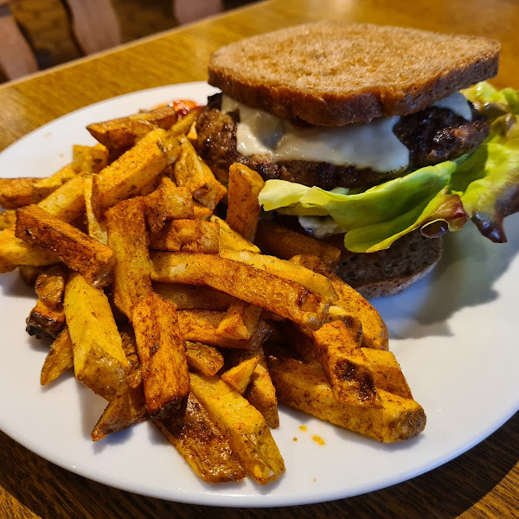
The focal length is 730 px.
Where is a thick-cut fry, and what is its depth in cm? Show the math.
Location: (242, 285)
Edge pixels: (150, 255), (327, 309)
Size in the image = sqrt((327 - 150)**2 + (309 - 255)**2) = 185 px
Actual size ~ 6.2 cm
Depth = focal length * actual size / size in the image = 730 * 6.2 / 185 = 24.5 cm
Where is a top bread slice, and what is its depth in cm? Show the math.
Location: (349, 71)
Edge pixels: (208, 76), (496, 63)
Size in the image = sqrt((496 - 208)**2 + (76 - 63)**2) = 288 px
Actual size ~ 12.4 cm
Depth = focal length * actual size / size in the image = 730 * 12.4 / 288 = 31.4 cm
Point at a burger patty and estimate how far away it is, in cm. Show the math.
Location: (412, 131)
Edge pixels: (199, 151), (484, 138)
Size in the image = sqrt((484 - 199)**2 + (151 - 138)**2) = 285 px
Actual size ~ 11.9 cm
Depth = focal length * actual size / size in the image = 730 * 11.9 / 285 = 30.5 cm
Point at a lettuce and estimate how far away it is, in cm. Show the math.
Location: (423, 189)
Edge pixels: (267, 210), (516, 161)
Size in the image = sqrt((516 - 267)**2 + (210 - 161)**2) = 254 px
Actual size ~ 10.3 cm
Depth = focal length * actual size / size in the image = 730 * 10.3 / 254 = 29.6 cm
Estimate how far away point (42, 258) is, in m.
0.268
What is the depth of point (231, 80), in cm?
31.8
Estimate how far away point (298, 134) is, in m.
0.304
